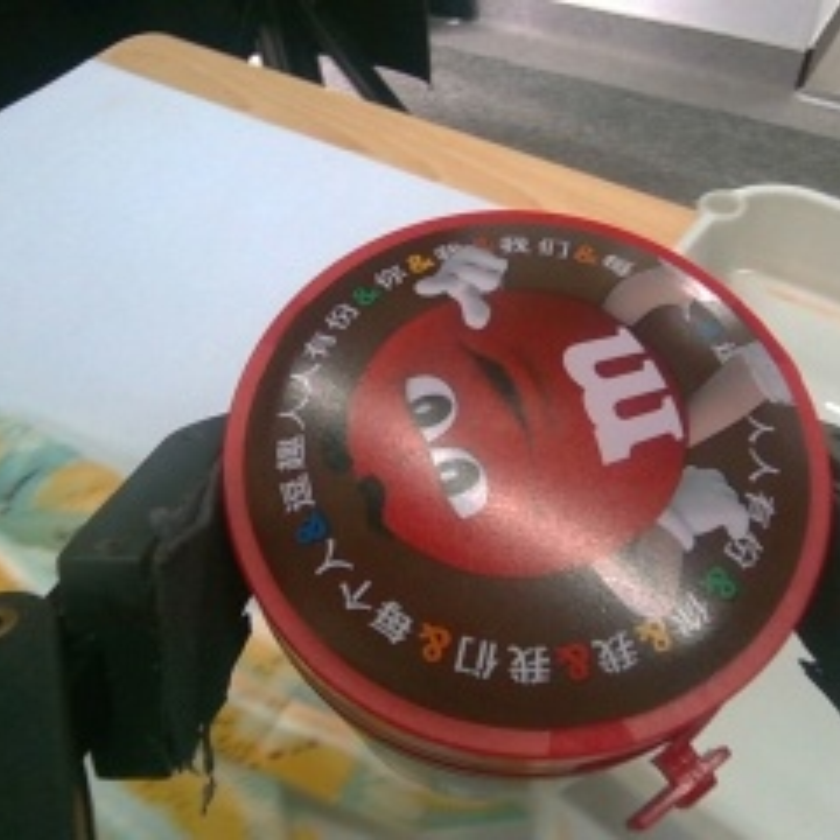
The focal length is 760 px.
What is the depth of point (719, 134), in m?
1.451
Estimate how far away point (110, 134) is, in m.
0.415
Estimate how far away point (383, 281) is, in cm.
9.0
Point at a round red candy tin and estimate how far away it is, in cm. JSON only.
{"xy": [530, 481], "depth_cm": 7.9}
